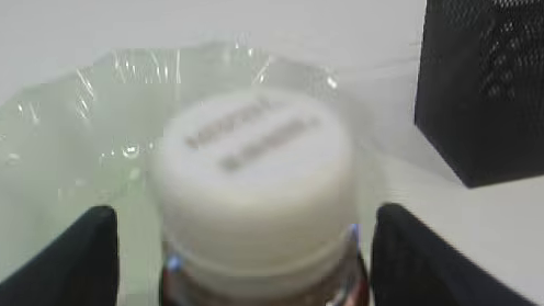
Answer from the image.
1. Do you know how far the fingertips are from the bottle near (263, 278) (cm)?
4.6 centimetres
